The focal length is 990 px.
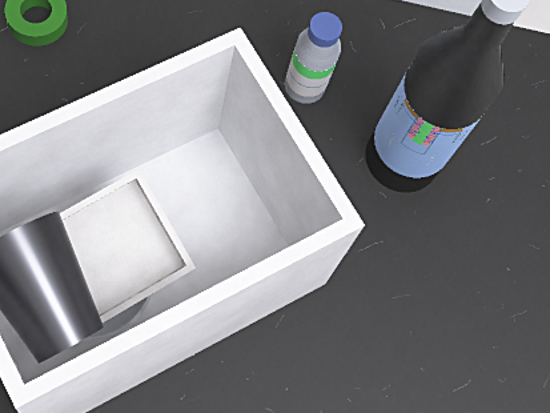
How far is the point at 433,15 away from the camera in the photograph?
3.498 feet

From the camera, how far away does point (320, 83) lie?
970mm

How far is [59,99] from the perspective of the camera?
972 mm

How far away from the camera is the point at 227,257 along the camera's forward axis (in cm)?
93.6

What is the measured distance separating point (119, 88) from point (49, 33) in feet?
0.713

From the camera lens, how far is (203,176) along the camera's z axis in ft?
3.154

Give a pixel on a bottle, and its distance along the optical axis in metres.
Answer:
(445, 92), 0.806 metres

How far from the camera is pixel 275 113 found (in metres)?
0.816

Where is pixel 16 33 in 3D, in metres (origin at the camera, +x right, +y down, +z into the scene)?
(-0.260, -0.173, 0.977)

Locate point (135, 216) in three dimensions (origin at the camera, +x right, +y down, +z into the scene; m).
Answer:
(-0.120, 0.009, 0.844)

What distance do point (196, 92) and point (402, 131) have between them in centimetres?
18.7

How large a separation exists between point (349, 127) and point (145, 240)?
0.884 ft

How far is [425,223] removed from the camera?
98.0 centimetres

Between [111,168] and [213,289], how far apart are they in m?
0.227

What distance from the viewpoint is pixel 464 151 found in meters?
1.014
